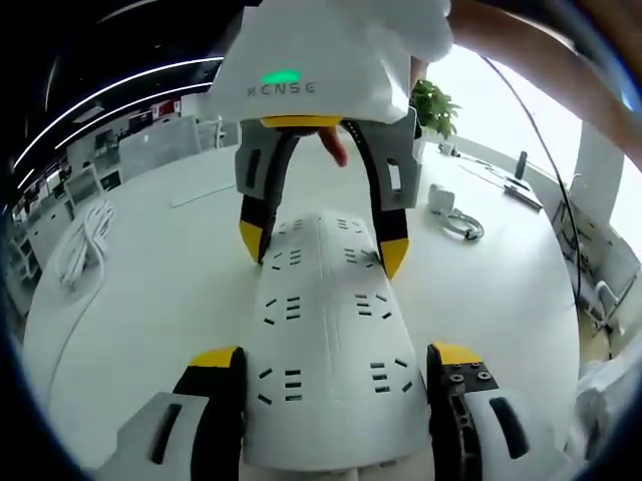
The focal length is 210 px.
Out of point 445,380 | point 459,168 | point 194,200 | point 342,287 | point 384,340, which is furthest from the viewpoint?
point 459,168

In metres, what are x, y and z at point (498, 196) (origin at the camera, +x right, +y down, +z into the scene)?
(0.465, -0.148, 0.434)

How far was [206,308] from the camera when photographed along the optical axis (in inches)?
5.63

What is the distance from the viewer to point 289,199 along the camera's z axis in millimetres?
303

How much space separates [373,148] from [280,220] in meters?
0.170

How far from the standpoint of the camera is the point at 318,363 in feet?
0.279

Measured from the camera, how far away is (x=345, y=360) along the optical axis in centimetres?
8.7

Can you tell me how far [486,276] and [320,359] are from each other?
0.658 ft

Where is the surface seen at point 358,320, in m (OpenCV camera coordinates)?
(0.015, 0.037, 0.107)

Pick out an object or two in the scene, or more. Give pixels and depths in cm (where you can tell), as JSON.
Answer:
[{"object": "long white power strip", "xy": [326, 311], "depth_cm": 10.9}, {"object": "looped cable", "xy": [464, 228]}, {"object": "coiled white cable", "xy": [85, 246]}, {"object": "white desk", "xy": [150, 301], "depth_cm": 13.8}, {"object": "white charger", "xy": [441, 198], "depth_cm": 27.8}, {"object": "potted plant", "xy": [433, 105], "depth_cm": 55.6}]

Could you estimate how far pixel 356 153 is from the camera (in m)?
0.601

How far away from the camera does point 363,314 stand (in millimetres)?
112

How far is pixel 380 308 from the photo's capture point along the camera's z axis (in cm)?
11.7

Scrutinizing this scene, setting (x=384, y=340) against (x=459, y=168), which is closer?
(x=384, y=340)

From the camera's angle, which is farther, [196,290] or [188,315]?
[196,290]

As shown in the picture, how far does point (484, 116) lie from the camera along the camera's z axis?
1.246 meters

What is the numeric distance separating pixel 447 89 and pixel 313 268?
229.5cm

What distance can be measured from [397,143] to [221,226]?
0.222 metres
